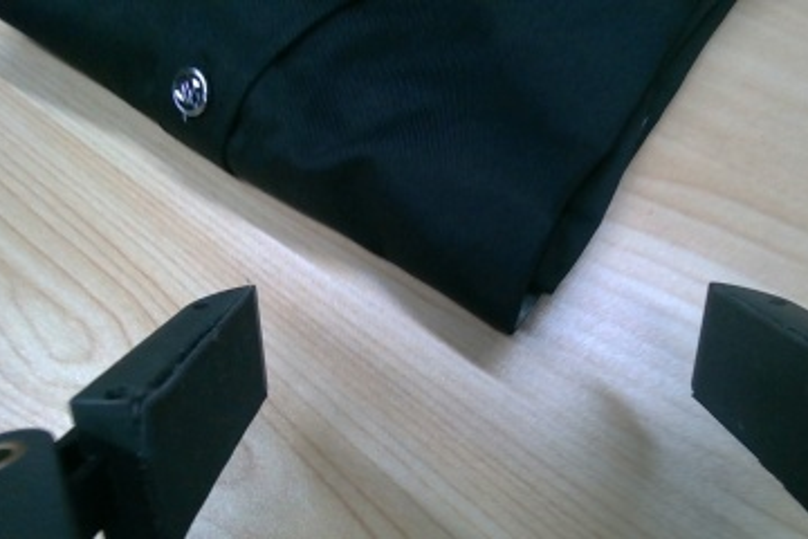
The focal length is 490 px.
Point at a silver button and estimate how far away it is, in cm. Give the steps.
Position in the image: (189, 90)
Edge pixels: (189, 68), (189, 117)
Span in pixels = 117 − 68 = 49 px
Real span ≈ 1.2 cm
Depth = focal length × real span / span in pixels = 490 × 1.2 / 49 = 12.0 cm
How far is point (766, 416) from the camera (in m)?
0.074
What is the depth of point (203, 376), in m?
0.067
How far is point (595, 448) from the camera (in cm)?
10.8
